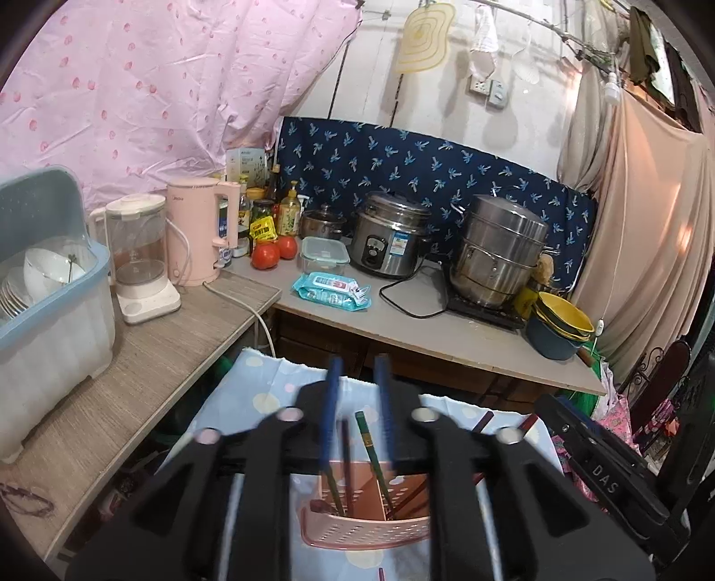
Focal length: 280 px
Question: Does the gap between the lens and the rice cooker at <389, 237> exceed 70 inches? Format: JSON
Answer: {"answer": false}

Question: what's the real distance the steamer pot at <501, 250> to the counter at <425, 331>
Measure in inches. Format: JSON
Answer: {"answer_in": 13.0}

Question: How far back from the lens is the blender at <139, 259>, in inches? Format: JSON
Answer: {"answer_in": 16.3}

